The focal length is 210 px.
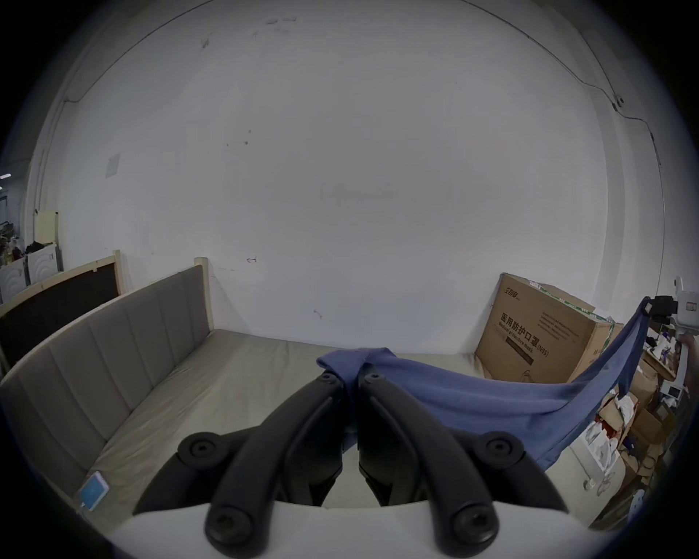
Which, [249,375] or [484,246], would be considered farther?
[484,246]

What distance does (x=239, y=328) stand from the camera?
38.65 inches

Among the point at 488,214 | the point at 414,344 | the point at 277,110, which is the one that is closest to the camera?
the point at 277,110

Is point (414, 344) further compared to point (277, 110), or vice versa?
point (414, 344)

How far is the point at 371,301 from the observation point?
949 mm

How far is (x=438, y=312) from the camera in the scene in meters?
0.97

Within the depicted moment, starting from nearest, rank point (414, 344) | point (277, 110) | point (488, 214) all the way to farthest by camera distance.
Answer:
point (277, 110), point (488, 214), point (414, 344)

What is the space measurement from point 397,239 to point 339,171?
0.38 m

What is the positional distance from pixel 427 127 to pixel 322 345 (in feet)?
3.81

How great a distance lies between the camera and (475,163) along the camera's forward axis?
0.76 metres

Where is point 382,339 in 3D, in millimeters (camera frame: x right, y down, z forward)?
(163, 297, 1007)

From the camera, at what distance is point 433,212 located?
837 mm

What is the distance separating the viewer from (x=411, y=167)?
782mm

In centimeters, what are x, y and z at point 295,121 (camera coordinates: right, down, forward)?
(-23.7, -69.5, 71.4)

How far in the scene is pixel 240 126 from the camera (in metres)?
0.70

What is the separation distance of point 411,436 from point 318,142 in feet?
3.12

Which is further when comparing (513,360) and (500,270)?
(500,270)

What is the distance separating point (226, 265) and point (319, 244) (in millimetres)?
478

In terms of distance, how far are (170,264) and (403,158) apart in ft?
4.29

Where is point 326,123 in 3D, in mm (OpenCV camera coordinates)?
(-98, -675, 720)

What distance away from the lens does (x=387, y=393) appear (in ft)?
0.26

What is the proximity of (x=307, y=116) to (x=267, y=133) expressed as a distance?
19.2 centimetres

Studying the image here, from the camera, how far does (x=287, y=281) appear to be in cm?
91.8
